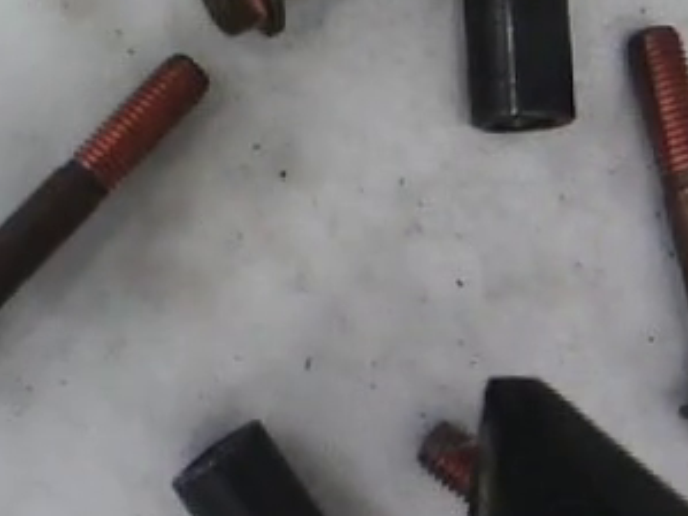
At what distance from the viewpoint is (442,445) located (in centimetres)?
19.6

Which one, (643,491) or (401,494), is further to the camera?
(401,494)

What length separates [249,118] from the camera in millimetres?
200

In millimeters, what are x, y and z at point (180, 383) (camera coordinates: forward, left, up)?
(196, 28, -21)

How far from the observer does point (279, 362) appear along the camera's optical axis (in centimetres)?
19.8

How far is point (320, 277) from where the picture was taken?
0.657 feet

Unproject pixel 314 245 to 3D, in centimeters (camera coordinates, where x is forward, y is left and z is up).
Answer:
(20.0, 0.5, 0.2)

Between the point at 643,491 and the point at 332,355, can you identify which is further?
the point at 332,355

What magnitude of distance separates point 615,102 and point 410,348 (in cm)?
5.8

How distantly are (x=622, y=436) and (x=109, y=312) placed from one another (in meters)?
0.090

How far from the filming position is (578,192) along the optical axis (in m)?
0.208

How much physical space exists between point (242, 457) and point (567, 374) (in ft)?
0.195

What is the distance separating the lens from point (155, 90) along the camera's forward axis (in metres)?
0.190

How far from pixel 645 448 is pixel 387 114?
0.234ft

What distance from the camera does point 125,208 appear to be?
0.196 m

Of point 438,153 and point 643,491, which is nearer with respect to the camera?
point 643,491

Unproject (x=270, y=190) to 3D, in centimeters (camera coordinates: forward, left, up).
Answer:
(20.0, 1.3, 1.2)

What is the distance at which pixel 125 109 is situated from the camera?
7.47 inches

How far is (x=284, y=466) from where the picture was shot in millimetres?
188

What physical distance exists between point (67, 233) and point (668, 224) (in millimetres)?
105

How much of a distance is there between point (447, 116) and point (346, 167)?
2.1cm
